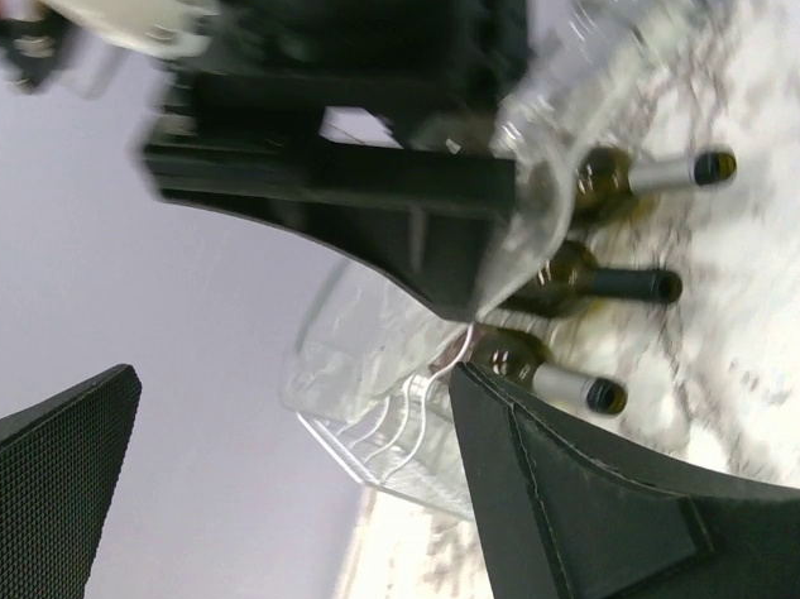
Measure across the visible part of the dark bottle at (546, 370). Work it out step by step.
Actual size ~ 14.1 cm
Opposite edges: (473, 337), (623, 406)
Size in the image = sqrt((623 - 473)**2 + (406 - 337)**2) = 165 px
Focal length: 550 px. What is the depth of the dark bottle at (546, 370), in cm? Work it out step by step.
Depth = focal length * actual size / size in the image = 550 * 14.1 / 165 = 47.0 cm
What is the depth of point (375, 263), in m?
0.183
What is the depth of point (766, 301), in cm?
36.4
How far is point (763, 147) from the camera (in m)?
0.419
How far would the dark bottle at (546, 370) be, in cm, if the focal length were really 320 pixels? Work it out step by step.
Depth = focal length * actual size / size in the image = 320 * 14.1 / 165 = 27.3 cm
